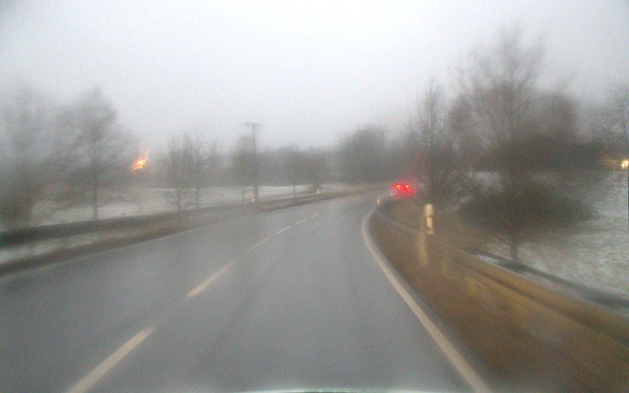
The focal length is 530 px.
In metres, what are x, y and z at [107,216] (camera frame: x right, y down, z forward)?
(-5.80, 0.61, 14.49)

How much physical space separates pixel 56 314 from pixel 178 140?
29960 millimetres

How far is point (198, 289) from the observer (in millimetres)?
8369

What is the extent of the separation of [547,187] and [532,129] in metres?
1.89

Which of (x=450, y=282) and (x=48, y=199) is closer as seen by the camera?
(x=450, y=282)

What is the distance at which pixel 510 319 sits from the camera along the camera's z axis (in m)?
6.90

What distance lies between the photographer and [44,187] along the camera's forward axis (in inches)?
829

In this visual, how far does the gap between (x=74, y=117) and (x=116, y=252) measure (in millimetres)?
10402

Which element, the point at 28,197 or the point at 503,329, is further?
the point at 28,197

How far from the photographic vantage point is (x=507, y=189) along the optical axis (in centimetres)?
1676

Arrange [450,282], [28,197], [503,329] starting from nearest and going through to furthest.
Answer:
[503,329], [450,282], [28,197]

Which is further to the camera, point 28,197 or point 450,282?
point 28,197

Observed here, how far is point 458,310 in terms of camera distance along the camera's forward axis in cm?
724

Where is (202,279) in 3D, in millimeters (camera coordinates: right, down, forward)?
(-1934, 1350, 8707)

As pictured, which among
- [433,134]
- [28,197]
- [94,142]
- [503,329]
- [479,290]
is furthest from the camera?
[94,142]

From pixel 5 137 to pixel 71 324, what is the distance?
1637 centimetres

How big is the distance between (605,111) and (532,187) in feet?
10.6

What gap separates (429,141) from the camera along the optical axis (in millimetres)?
35747

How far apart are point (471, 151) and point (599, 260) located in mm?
13613

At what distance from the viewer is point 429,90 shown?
35227mm

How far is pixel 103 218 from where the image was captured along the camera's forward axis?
1421cm

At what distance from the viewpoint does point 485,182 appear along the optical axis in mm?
19060

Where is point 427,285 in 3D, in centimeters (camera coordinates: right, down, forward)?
(189, 155, 928)
